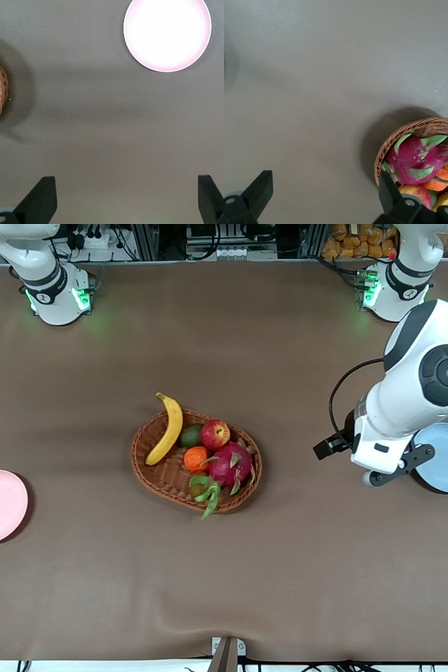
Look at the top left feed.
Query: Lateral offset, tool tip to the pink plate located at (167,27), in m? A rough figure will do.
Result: Right 0.07m.
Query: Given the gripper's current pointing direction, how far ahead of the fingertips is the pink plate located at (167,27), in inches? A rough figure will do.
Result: About 16in.
